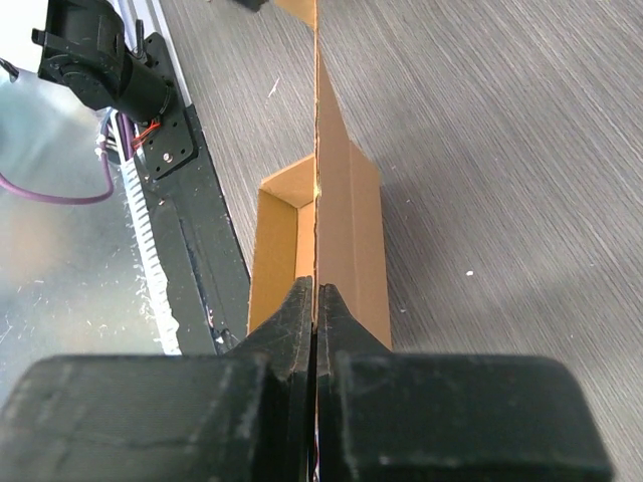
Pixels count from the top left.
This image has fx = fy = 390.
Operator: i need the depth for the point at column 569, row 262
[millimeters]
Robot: About 286 mm.
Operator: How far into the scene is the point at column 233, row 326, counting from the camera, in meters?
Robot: About 0.39 m.
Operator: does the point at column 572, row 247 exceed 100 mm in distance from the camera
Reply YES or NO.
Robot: YES.
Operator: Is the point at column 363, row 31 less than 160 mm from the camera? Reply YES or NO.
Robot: NO.
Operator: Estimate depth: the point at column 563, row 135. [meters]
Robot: About 0.30 m.
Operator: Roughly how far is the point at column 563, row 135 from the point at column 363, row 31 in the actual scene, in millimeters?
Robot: About 212 mm.
